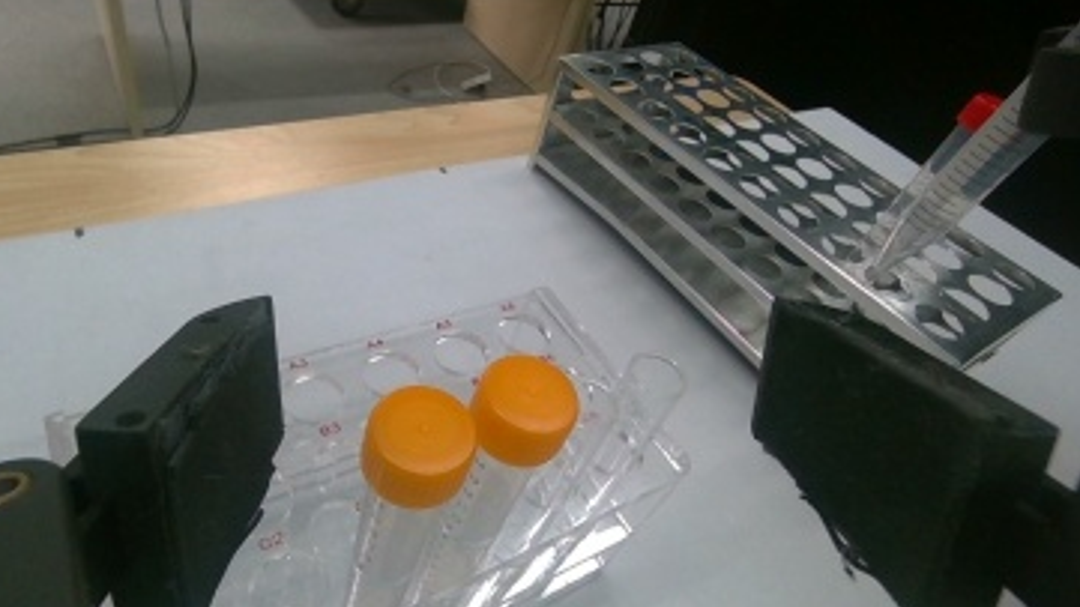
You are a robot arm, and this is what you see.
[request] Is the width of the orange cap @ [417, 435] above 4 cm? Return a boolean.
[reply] false
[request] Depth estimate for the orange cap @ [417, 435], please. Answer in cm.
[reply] Roughly 11.7 cm.
